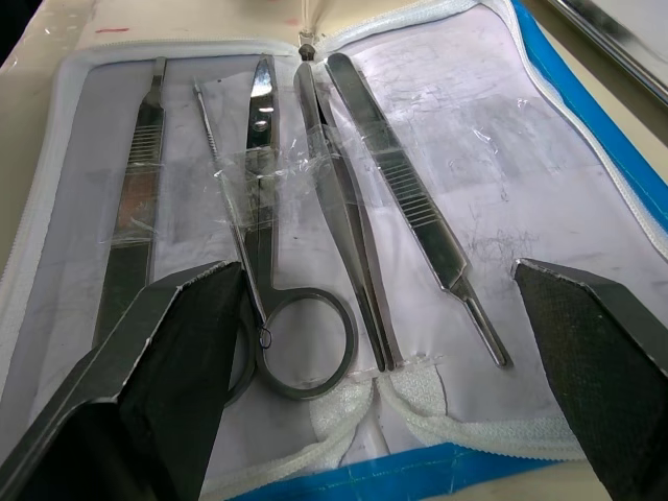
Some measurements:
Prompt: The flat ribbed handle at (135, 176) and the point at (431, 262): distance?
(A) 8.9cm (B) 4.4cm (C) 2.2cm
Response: A

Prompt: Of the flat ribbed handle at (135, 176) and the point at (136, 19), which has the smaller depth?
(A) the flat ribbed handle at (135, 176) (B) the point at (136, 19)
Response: A

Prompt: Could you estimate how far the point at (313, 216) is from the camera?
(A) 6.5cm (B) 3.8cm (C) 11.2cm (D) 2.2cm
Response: C

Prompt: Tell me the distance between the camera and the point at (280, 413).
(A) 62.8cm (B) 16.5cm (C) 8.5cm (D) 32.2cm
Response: C

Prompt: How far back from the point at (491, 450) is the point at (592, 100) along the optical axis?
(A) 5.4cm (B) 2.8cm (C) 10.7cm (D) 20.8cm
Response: A

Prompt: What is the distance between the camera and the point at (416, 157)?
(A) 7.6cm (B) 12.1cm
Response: B

